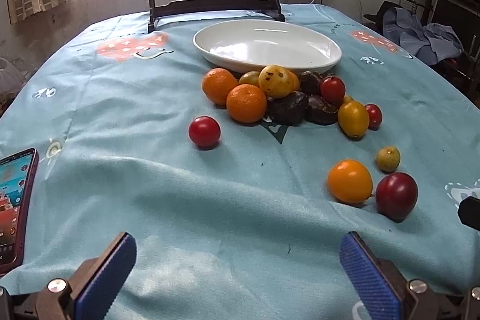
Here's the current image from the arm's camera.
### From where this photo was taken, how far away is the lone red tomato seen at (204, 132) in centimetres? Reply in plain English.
It's about 23.7cm away.

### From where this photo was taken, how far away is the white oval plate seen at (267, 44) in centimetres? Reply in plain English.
It's about 44.8cm away.

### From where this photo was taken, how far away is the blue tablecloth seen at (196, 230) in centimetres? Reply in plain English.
It's about 17.9cm away.

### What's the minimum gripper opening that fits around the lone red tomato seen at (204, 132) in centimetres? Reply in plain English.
3.4cm wide.

